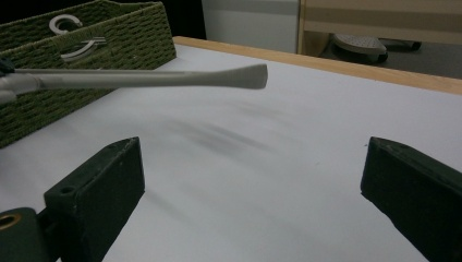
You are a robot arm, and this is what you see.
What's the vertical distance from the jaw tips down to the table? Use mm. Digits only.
133
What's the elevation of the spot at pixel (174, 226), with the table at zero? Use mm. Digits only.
0
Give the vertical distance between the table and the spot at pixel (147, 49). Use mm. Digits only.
46
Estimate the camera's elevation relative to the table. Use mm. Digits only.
210
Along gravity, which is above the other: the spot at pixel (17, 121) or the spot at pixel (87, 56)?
spot at pixel (87, 56)
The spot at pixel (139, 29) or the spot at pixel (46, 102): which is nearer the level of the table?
spot at pixel (46, 102)
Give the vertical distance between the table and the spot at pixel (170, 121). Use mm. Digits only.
0
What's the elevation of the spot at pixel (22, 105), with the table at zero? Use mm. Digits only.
47
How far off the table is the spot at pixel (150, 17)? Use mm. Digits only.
101
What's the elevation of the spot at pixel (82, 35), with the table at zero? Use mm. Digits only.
111
